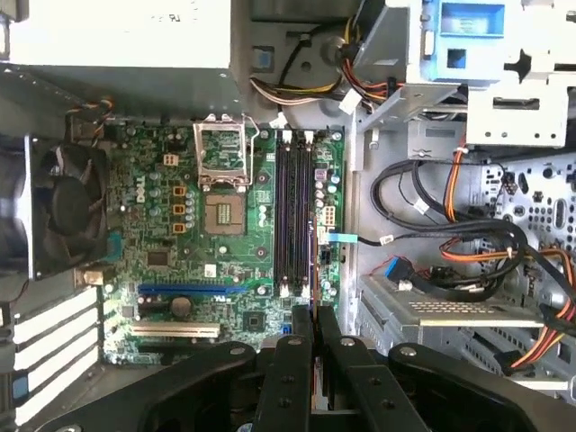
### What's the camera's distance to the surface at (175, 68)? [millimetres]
213 mm

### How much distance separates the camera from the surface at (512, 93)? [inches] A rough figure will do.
8 in

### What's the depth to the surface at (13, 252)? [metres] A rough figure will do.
0.22 m

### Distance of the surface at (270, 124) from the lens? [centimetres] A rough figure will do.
36 cm

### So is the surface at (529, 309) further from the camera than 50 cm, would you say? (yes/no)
No

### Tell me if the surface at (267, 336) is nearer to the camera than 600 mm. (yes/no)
Yes

